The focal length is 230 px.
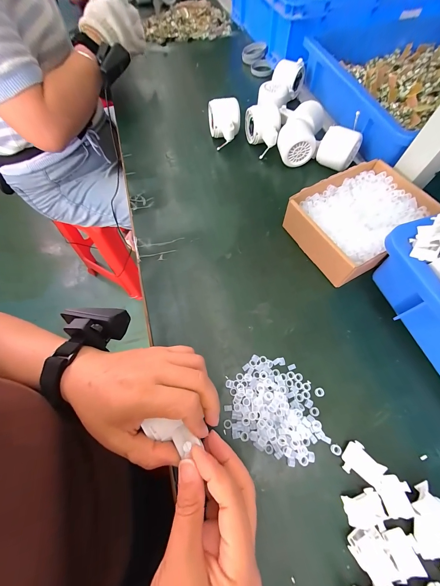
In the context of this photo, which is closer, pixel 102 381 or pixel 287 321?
pixel 102 381

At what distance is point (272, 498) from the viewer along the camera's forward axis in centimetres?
22.3

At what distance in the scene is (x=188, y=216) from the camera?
1.261 ft

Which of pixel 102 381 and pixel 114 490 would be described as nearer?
pixel 102 381

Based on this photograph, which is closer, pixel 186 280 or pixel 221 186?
pixel 186 280

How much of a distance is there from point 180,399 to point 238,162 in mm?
456

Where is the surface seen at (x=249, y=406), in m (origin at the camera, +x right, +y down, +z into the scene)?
(0.031, 0.121, 0.246)

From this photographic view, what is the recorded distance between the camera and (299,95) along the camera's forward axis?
0.534 meters

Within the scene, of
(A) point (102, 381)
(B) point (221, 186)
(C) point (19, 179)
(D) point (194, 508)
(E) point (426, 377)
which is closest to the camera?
(D) point (194, 508)

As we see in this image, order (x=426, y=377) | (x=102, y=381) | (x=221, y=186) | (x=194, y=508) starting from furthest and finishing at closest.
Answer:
1. (x=221, y=186)
2. (x=426, y=377)
3. (x=102, y=381)
4. (x=194, y=508)

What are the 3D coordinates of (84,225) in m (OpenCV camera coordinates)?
(-0.408, -0.204, 0.698)

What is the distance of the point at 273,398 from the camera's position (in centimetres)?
24.9

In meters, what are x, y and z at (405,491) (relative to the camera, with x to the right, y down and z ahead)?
(0.172, 0.185, 0.216)

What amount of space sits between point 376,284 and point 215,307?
0.722 ft

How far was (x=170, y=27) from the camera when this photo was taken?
2.125 ft

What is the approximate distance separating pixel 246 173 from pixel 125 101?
36.4 cm

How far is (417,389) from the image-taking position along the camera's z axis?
0.264 meters

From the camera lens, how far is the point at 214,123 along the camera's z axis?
1.431 ft

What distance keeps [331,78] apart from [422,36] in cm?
31.6

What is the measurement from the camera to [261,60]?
0.596 metres

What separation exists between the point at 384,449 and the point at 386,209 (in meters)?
0.305

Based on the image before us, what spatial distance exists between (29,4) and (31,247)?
125.9cm

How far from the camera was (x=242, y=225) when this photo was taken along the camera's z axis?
0.384 meters
